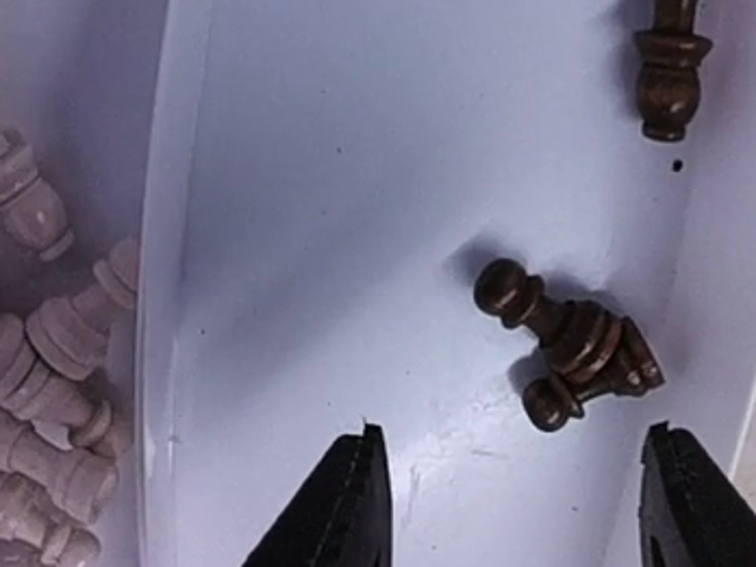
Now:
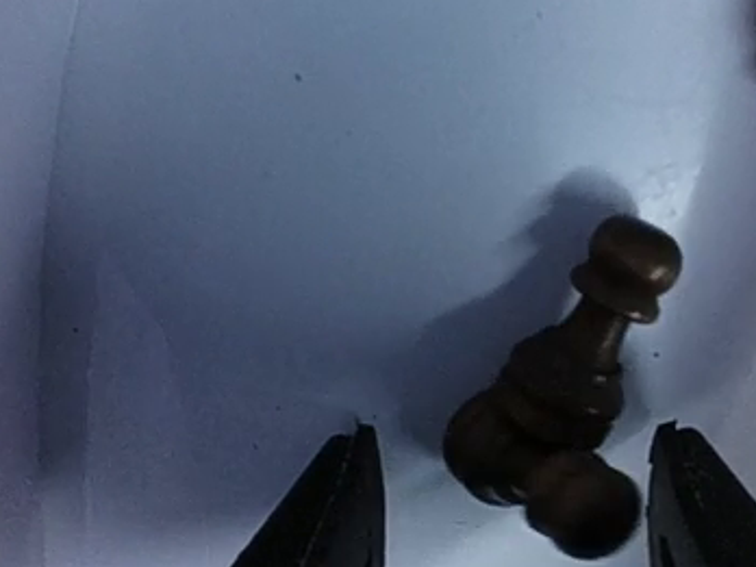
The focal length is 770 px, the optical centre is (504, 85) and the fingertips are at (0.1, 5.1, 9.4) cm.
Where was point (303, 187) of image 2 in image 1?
[345, 220]
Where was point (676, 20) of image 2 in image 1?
[568, 88]
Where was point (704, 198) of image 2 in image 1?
[608, 202]
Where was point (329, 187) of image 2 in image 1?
[362, 219]
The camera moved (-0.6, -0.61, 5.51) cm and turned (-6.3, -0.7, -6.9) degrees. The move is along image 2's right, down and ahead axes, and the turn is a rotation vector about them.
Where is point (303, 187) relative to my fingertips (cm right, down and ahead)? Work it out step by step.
Match in image 1: (345, 220)
Lens distortion: small
Corrected for the turn = (345, 220) rotated by (6.3, 0.7, 6.9) degrees = (347, 115)
Parallax in y = 115 − 187 = -72 px
Pixels from centre = 115 − 85 = 30 px
Depth = (focal length × move down − pixels from centre × move ahead) / parallax = (770 × (-0.61) − 30 × 5.51) / (-72) = (-469.7 − 165.3) / (-72) = -635 / (-72) = 8.8 cm
Right of the camera = (x − centre x) × depth / focal length = (303 − 504) × 8.8 / 770 = -2.3 cm
Down from the camera = (y − centre y) × depth / focal length = (187 − 85) × 8.8 / 770 = 1.2 cm
From the fingertips = (right, down, depth) − fingertips = (-2.3, 1.2, 8.8) − (0.1, 5.1, 9.4) = (-2.4, -3.9, -0.6) cm
Between the fingers? no
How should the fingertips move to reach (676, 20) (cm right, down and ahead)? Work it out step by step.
Match in image 1: (568, 88)
Lens distortion: small
Corrected for the turn = (568, 88) rotated by (6.3, 0.7, 6.9) degrees = (582, 12)
Parallax in x = 582 − 676 = -94 px
Pixels from centre = 582 − 504 = 78 px
Depth = (focal length × move right − pixels from centre × move ahead) / parallax = (770 × (-0.6) − 78 × 5.51) / (-94) = (-462 − 429.78) / (-94) = -891.78 / (-94) = 9.5 cm
Right of the camera = (x − centre x) × depth / focal length = (676 − 504) × 9.5 / 770 = 2.1 cm
Down from the camera = (y − centre y) × depth / focal length = (20 − 85) × 9.5 / 770 = -0.8 cm
From the fingertips = (right, down, depth) − fingertips = (2.1, -0.8, 9.5) − (0.1, 5.1, 9.4) = (2.0, -5.9, 0.1) cm
Between the fingers? no
